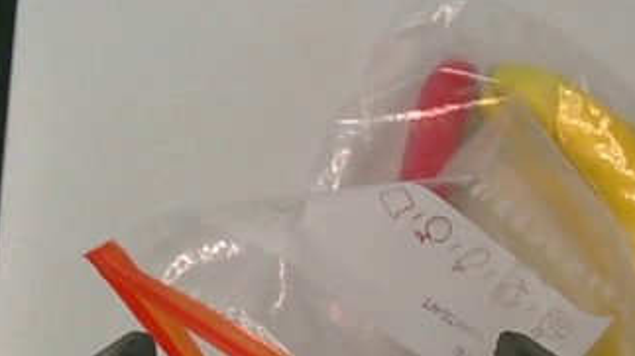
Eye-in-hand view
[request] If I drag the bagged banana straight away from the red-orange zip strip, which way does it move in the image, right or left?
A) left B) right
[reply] B) right
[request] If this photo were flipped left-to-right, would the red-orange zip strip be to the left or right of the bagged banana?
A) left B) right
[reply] B) right
